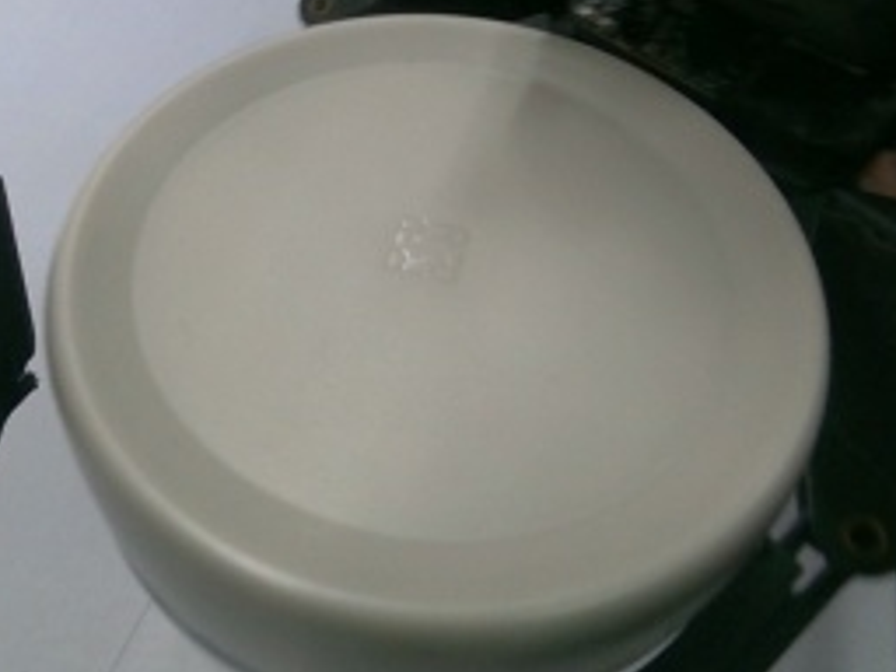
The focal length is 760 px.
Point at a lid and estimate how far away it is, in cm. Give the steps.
Position in the image: (442, 320)
Endpoints: (54, 357), (827, 357)
Span in pixels = 827 - 54 = 773 px
Physical span ≈ 7.5 cm
Distance = focal length · physical span / span in pixels = 760 · 7.5 / 773 = 7.4 cm
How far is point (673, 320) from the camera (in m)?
0.077
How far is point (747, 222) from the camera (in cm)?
8.2
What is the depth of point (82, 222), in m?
0.082
